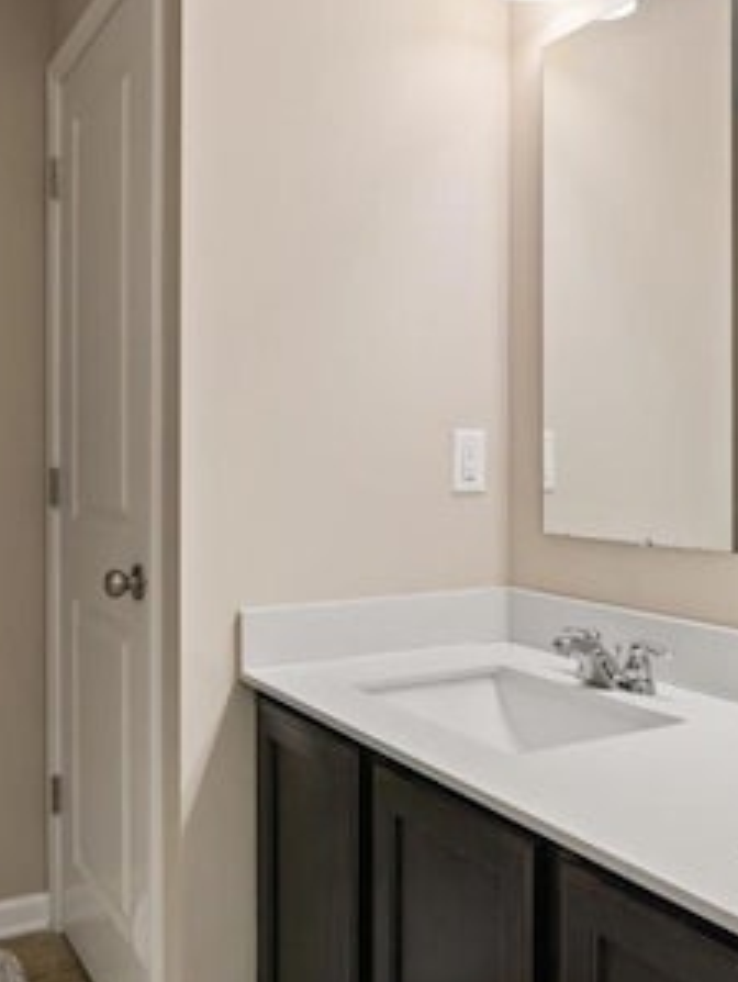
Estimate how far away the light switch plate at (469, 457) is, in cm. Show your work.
Edges: (470, 427), (469, 494)
Actual size ~ 12.9 cm
Size in the image = sqrt((470 - 469)**2 + (494 - 427)**2) = 67 px
Focal length ~ 980 px
Depth = focal length * actual size / size in the image = 980 * 12.9 / 67 = 188.7 cm
